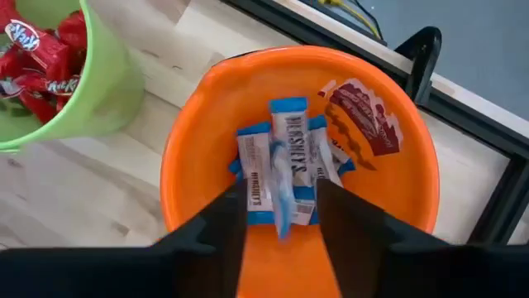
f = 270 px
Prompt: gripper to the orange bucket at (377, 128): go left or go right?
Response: Right

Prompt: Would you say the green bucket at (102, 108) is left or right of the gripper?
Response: Left

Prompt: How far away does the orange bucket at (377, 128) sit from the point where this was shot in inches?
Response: 7.6 in

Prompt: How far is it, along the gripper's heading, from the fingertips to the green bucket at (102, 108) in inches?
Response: 5.0 in

